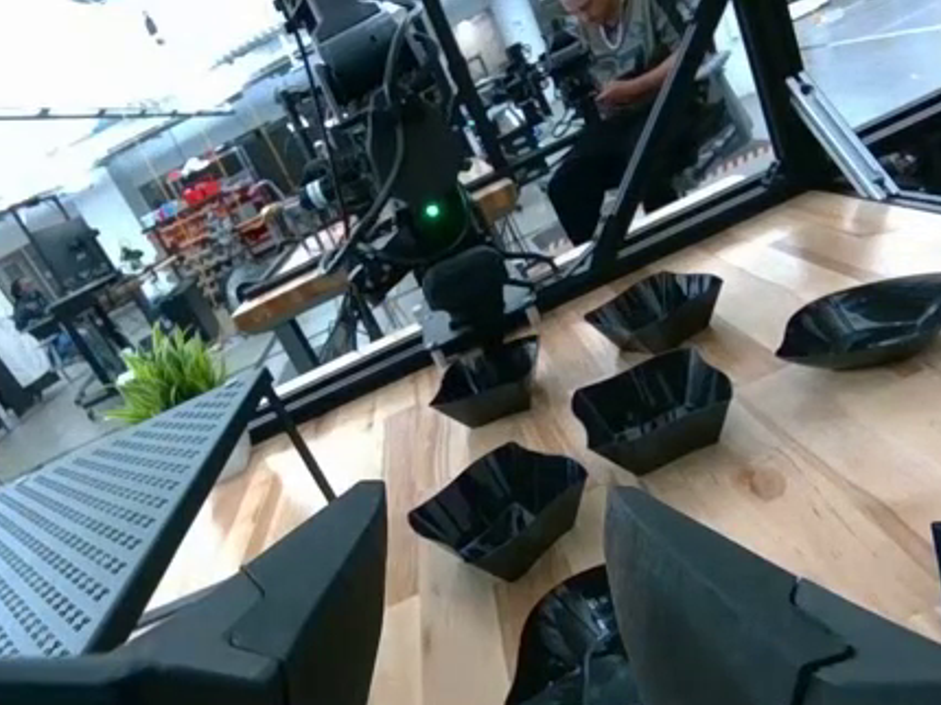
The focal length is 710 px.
Query: With respect to the gripper, is the glossy black rounded plate at (874, 322) located on the left or on the right? Format: JSON
Result: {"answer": "right"}
Query: Compute the distance from the fingertips to the perforated rack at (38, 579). (in centimetres) No need to be exact. Format: JSON
Result: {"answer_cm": 31}
Query: In the approach direction, what's the distance between the fingertips and the glossy black rounded plate at (874, 322)? (in centimetres) No need to be exact. Format: JSON
Result: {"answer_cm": 31}
